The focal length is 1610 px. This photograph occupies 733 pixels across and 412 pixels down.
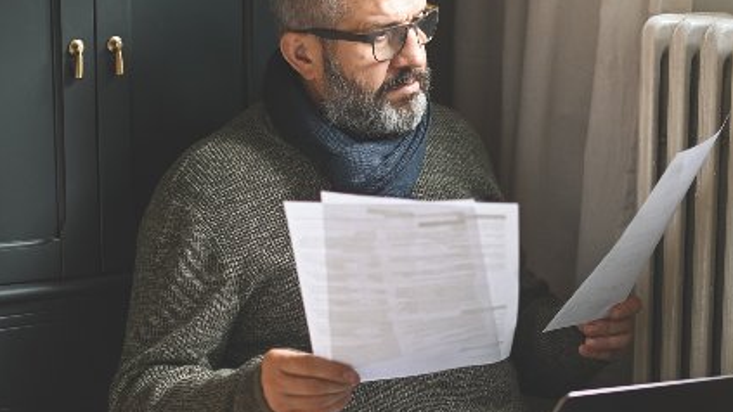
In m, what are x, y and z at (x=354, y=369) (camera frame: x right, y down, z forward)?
(-0.01, 0.16, 1.59)

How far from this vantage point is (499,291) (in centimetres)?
158

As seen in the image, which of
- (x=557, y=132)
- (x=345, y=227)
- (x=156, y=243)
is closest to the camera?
(x=345, y=227)

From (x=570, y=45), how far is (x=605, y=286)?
0.62 meters

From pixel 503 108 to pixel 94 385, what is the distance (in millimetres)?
731

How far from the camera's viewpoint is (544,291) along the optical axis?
215 centimetres

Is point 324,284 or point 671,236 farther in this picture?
point 671,236

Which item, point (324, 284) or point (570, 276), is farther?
point (570, 276)

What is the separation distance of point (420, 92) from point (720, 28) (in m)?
0.37

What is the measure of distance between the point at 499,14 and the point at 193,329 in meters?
0.85

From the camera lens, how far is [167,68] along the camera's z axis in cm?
220

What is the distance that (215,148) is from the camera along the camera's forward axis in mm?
2001

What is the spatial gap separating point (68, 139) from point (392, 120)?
1.46 feet

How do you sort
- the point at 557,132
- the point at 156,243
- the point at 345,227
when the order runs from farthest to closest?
the point at 557,132, the point at 156,243, the point at 345,227

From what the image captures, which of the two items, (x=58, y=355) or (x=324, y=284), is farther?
(x=58, y=355)

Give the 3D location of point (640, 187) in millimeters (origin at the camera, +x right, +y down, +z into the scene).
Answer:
(355, -24, 2081)

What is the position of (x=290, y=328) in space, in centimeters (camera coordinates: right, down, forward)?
(-9, 15, 196)

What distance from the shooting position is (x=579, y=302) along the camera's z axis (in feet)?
5.76

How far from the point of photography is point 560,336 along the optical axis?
2.07 m

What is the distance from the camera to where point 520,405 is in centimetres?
207

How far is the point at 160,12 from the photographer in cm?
219

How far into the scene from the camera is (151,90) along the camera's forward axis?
2194 mm

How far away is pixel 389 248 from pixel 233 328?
523 mm
